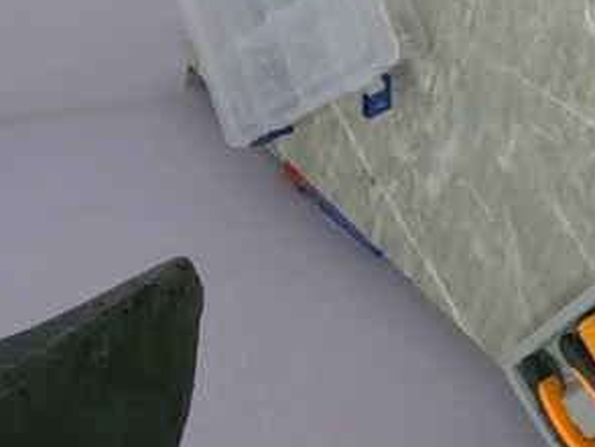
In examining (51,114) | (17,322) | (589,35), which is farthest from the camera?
(51,114)

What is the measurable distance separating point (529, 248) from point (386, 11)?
172mm

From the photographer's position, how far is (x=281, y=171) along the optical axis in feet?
2.54

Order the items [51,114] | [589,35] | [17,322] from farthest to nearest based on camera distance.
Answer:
1. [51,114]
2. [17,322]
3. [589,35]

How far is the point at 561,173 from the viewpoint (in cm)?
50.1

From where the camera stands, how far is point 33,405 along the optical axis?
104 millimetres

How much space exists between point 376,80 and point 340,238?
0.19m

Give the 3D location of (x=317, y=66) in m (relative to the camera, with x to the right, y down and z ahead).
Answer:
(0.015, -0.105, 0.591)

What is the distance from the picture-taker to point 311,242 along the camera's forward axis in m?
0.70

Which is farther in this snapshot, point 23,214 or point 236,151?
point 236,151

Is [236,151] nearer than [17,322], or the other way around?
[17,322]

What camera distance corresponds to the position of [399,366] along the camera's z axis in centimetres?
61.8

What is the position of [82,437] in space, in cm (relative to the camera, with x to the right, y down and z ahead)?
(-2.5, 2.6, 11.5)

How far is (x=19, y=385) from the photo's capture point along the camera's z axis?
102mm

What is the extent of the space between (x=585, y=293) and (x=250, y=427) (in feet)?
0.72

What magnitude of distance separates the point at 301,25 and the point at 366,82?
0.221ft

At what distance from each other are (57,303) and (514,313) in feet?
0.95

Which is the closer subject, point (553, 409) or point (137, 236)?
point (553, 409)

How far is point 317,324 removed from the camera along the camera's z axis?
63.7cm

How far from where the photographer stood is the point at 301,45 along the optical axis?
599mm

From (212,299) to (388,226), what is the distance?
0.433 feet

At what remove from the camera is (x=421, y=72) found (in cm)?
57.2

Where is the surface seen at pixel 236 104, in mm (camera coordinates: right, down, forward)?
(-42, -89, 677)
